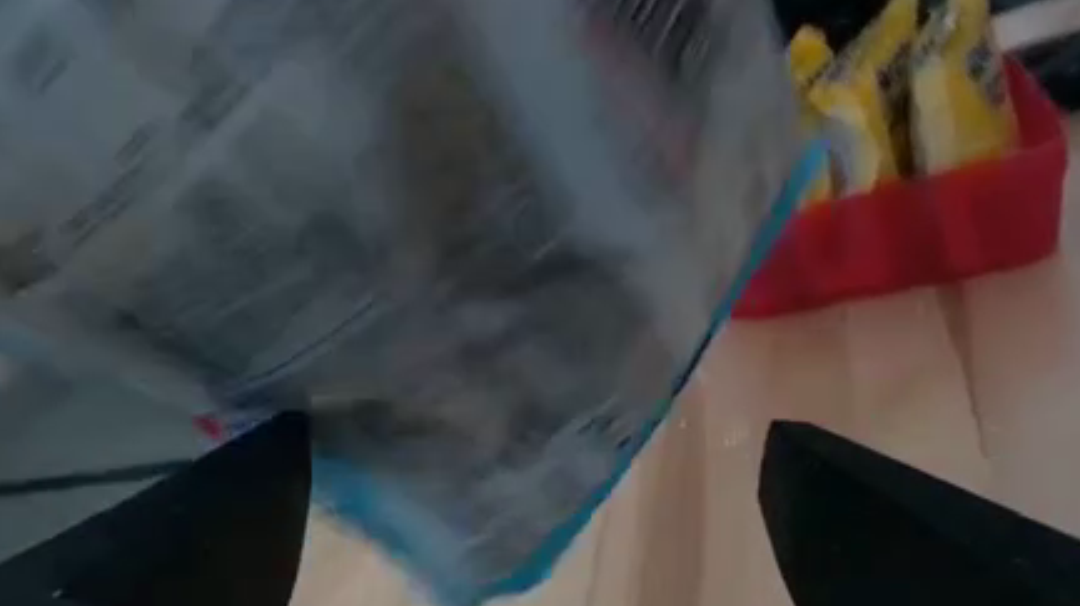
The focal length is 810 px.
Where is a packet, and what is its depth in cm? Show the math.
Pixel: (961, 113)
Edge pixels: (912, 80), (1002, 62)
Size in pixels = sqrt((1002 - 912)^2 + (80 - 62)^2) = 92 px
Actual size ≈ 4.9 cm
Distance from the camera = focal length * actual size / size in pixels = 810 * 4.9 / 92 = 43.1 cm
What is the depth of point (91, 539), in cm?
6.9
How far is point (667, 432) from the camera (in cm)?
42.8
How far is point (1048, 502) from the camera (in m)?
0.303
